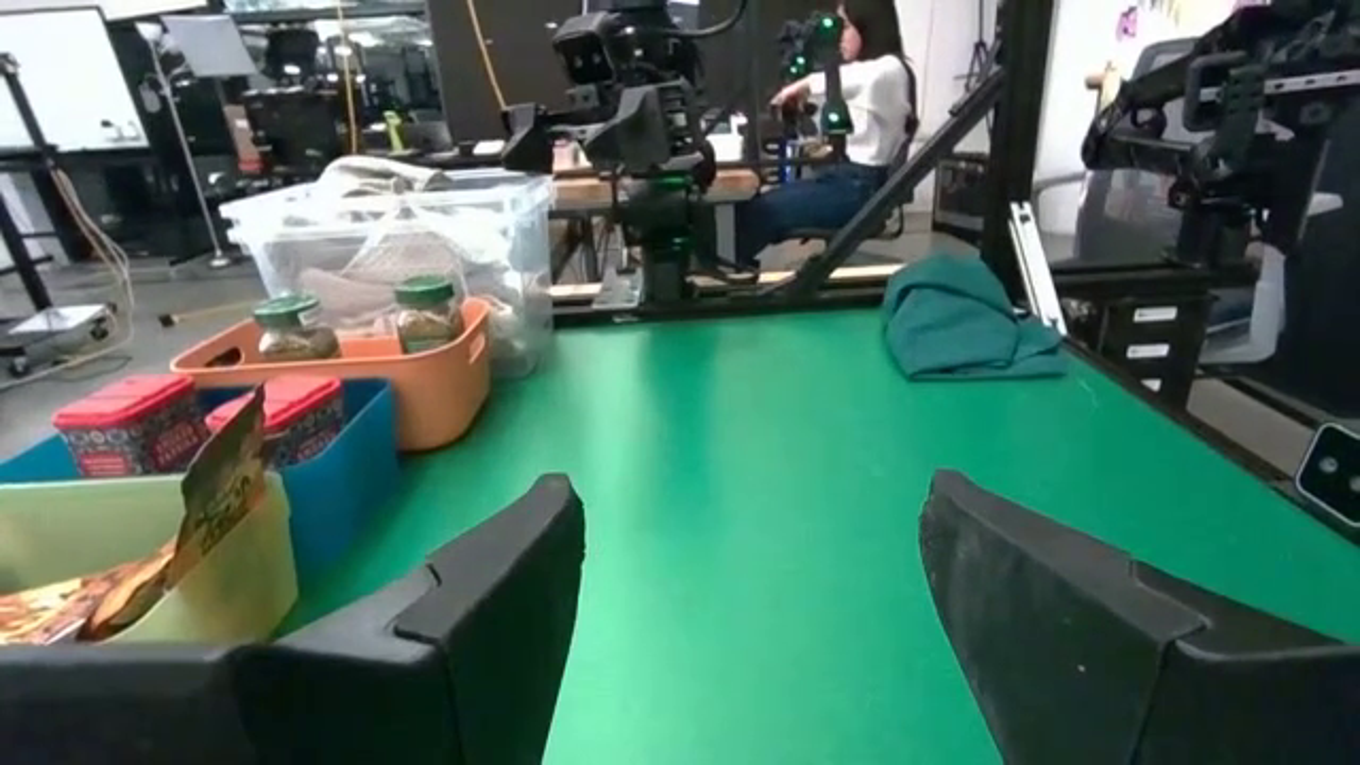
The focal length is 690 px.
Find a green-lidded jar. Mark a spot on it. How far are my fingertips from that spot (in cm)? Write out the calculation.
Where the fingertips would meet: at (750, 509), depth ≈ 11.0 cm
Green-lidded jar: at (428, 296), depth ≈ 54.5 cm
Forward = object depth - fingertip depth = 54.5 - 11.0 = 43.5 cm
Right of the fingertips ≈ -21.5 cm
Down from the fingertips ≈ -9.3 cm
Distance = sqrt(forward^2 + right^2 + down^2) = sqrt(43.5^2 + (-21.5)^2 + (-9.3)^2) = 49.4 cm
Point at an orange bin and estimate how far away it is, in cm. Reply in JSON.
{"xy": [440, 379], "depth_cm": 51.2}
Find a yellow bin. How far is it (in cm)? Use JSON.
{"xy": [81, 528], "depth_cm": 36.8}
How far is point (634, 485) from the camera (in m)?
0.483
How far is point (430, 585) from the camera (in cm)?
6.9
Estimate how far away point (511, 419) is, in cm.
57.3
